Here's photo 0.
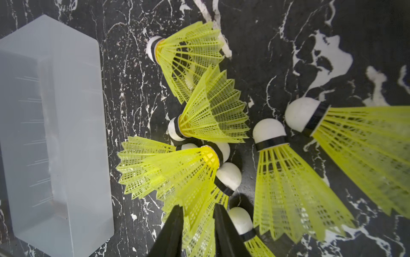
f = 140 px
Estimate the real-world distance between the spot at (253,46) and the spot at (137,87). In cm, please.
The actual distance between the spot at (253,46) and the spot at (137,87) is close to 14.8 cm.
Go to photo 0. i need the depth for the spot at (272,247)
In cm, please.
The scene depth at the spot at (272,247) is 14.8 cm.
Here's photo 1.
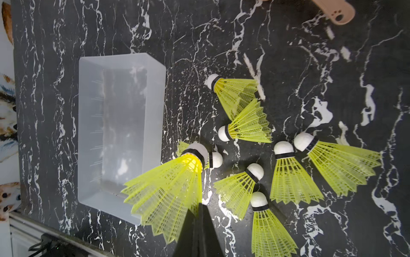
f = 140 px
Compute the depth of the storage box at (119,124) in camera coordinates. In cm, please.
The camera is separated from the storage box at (119,124) by 34.0 cm.
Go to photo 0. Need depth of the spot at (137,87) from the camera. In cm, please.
From the lens, the spot at (137,87) is about 19.4 cm away.
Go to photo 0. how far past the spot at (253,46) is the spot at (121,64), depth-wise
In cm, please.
Depth-wise, the spot at (121,64) exceeds the spot at (253,46) by 6.2 cm.
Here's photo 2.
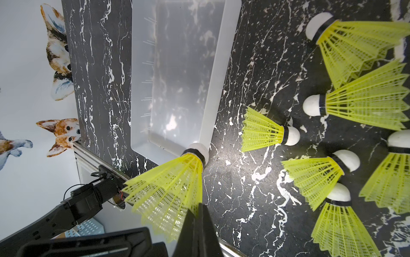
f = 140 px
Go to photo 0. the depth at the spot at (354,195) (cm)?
The estimated depth of the spot at (354,195) from the camera is 12.1 cm.
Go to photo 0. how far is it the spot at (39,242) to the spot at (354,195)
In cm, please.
The real-world distance between the spot at (39,242) and the spot at (354,195) is approximately 40.6 cm.
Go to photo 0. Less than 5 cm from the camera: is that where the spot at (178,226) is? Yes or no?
No.
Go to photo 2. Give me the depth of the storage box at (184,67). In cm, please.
From the lens, the storage box at (184,67) is about 28.3 cm away.
